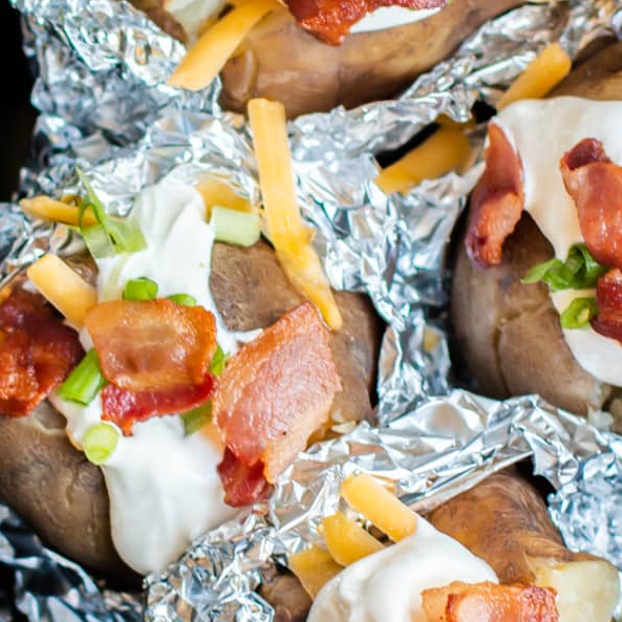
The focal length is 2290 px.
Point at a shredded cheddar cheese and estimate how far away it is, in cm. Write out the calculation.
Location: (287, 210)
Edges: (255, 100), (333, 330)
Apparent span = sqrt((333 - 255)**2 + (330 - 100)**2) = 243 px
Physical span ~ 5.0 cm
Depth = focal length * physical span / apparent span = 2290 * 5.0 / 243 = 47.1 cm
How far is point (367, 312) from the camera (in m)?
0.491
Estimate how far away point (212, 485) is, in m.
0.459
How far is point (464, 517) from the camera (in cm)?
45.9
